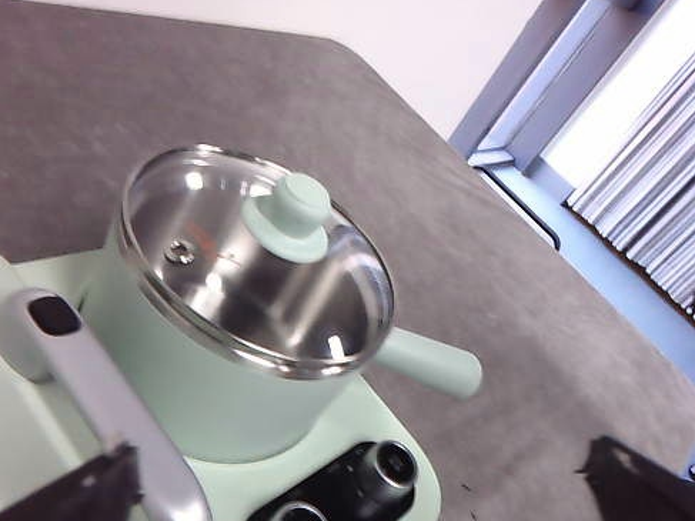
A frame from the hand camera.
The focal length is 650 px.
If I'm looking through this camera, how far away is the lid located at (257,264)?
Around 33cm.
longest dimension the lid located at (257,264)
Around 15cm.
